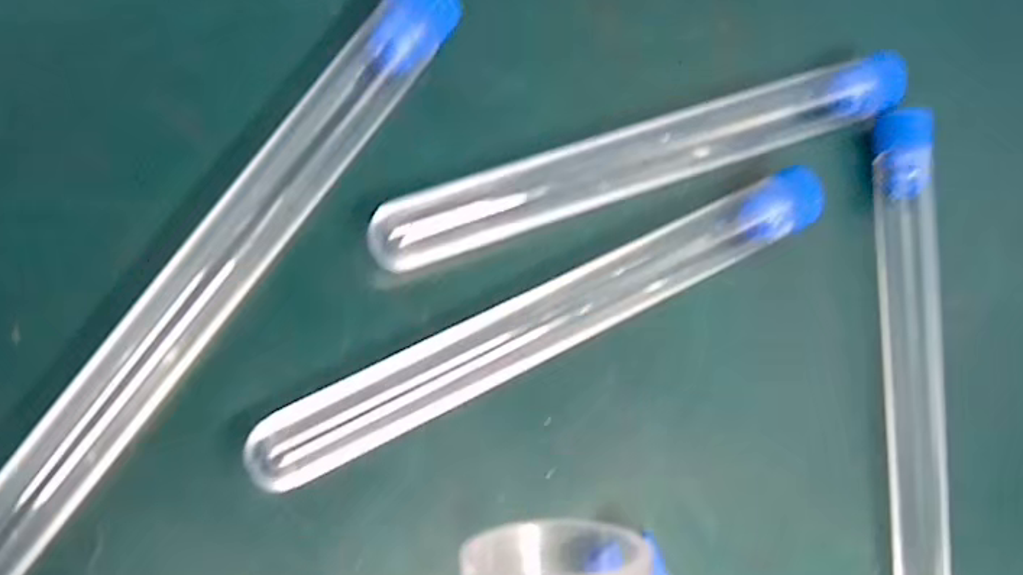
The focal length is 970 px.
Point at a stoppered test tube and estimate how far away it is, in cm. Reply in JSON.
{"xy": [336, 425], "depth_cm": 20.9}
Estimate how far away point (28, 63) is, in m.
0.189
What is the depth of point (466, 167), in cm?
22.6
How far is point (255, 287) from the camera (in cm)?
20.4
